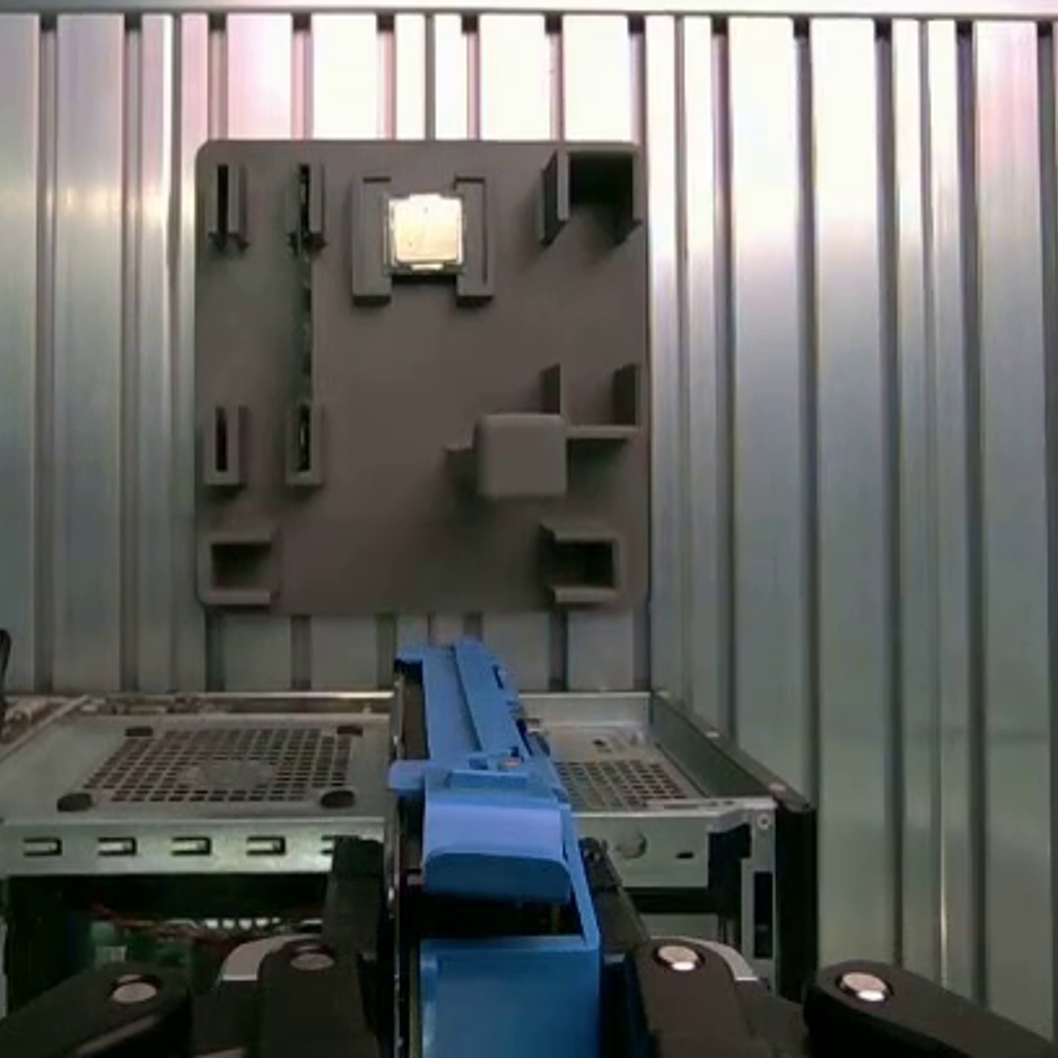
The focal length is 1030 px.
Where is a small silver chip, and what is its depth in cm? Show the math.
Pixel: (423, 221)
Endpoints: (425, 195), (425, 270)
Span in the image = 270 - 195 = 75 px
Real span ≈ 3.4 cm
Depth = focal length · real span / span in the image = 1030 · 3.4 / 75 = 46.7 cm
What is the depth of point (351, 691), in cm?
46.7
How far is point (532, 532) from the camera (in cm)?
46.9
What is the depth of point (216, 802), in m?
0.32
